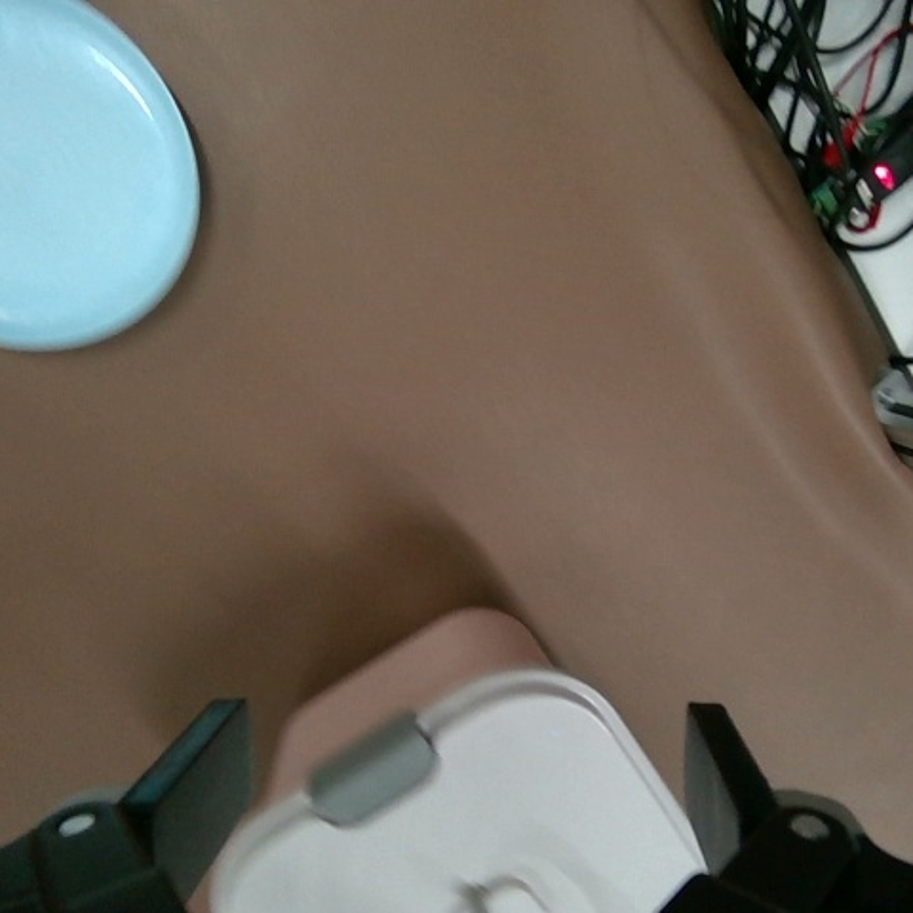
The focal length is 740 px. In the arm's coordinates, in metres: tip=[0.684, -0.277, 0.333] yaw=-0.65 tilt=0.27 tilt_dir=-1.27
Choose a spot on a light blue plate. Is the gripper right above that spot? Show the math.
Light blue plate: at (48, 175)
Going straight down, the gripper lands at: (383, 441)
Gap right in the picture: about -0.172 m
Gap up in the picture: about 0.163 m
Picture right, in the arm's axes = (cos(yaw), sin(yaw)) = (cos(-0.65), sin(-0.65)) = (0.796, -0.605)
Picture up, in the arm's axes = (-sin(yaw), cos(yaw)) = (0.605, 0.796)
Move = gap right * picture right + gap up * picture up = -0.172 * (0.796, -0.605) + 0.163 * (0.605, 0.796) = (-0.038, 0.234) m
New position = tip + move = (0.684, -0.277) + (-0.038, 0.234) = (0.646, -0.043) m
Length of the move = sqrt((-0.038)^2 + 0.234^2) = 0.237 m
Lined up (within 0.02 m)? 0.237 >= 0.02, so no
